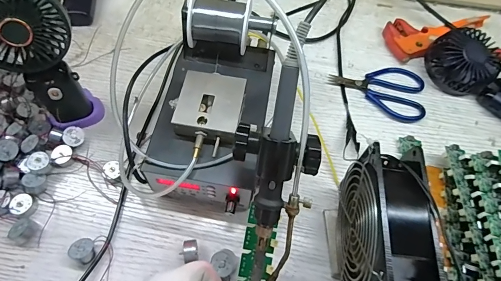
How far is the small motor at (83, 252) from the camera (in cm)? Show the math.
Edges: (67, 252), (95, 252)
Actual size ≈ 2.9 cm
Size in pixels = 95 − 67 = 28 px
Focal length ≈ 330 px
Depth = focal length × actual size ÷ size in pixels = 330 × 2.9 ÷ 28 = 34.2 cm
